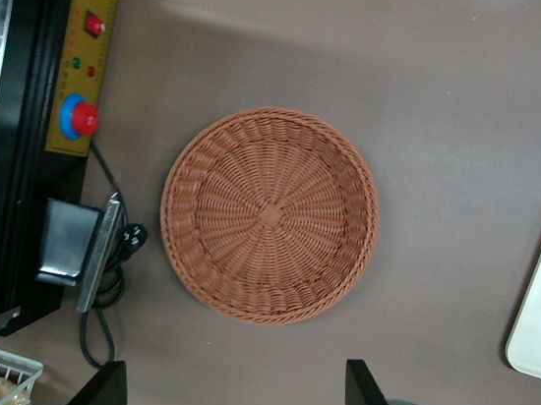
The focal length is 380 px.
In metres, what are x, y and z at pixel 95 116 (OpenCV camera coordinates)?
(-0.225, -0.111, 0.506)

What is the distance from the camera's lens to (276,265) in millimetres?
549

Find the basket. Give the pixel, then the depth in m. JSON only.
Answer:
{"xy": [270, 215], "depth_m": 0.545}

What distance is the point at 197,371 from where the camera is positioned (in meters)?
0.575

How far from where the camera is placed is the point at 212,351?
573 mm

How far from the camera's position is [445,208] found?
55.3cm

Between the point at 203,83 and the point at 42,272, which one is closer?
the point at 42,272

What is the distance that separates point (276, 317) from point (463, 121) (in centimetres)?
39.0

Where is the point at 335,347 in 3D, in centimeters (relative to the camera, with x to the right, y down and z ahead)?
(9.9, 21.9, 56.6)

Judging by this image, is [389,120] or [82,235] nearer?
[82,235]

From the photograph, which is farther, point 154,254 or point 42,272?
point 154,254

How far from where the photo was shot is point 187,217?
53.8cm

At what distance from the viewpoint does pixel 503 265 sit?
1.813 feet

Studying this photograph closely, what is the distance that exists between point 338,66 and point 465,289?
38.2 centimetres

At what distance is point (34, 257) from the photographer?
0.488 metres

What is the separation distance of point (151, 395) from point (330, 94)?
1.719ft

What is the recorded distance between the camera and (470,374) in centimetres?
55.9

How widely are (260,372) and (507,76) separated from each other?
1.878 feet
